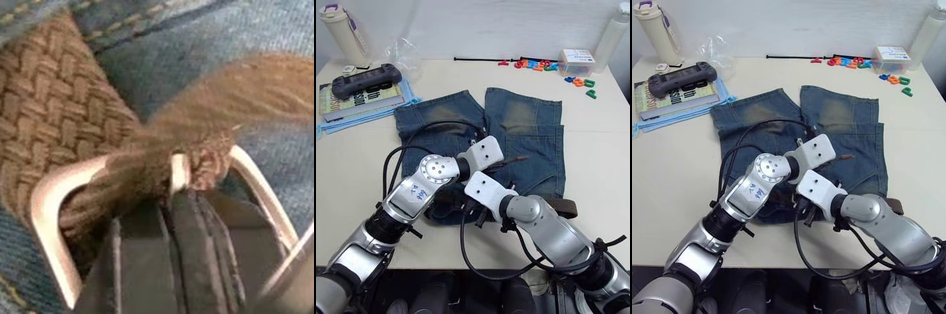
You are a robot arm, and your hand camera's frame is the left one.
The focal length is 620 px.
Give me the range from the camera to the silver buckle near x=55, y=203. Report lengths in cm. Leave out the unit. 9.2
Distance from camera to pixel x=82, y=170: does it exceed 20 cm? No
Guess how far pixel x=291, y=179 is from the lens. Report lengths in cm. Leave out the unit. 12.1
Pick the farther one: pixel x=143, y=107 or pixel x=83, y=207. pixel x=143, y=107
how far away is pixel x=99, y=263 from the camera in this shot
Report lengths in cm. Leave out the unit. 7.5
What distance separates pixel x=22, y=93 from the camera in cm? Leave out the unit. 10.6
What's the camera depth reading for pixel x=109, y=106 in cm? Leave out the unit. 10.7
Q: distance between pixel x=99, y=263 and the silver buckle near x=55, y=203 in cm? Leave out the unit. 2.0
